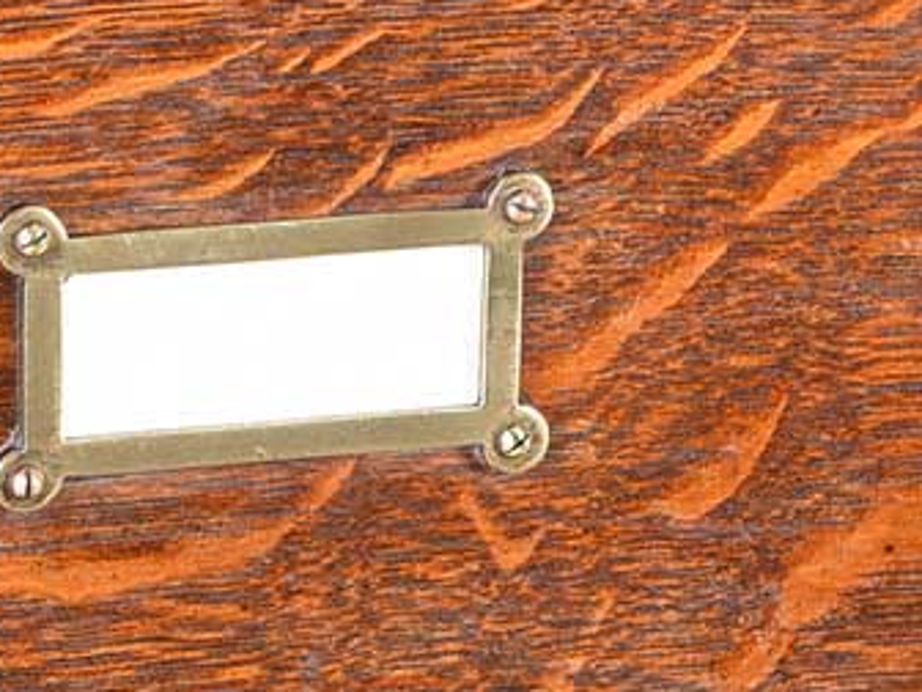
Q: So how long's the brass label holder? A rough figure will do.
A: ~7 cm
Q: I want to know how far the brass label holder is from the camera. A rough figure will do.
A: ~95 cm
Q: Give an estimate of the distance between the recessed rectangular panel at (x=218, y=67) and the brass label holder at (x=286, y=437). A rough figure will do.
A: ~5 cm
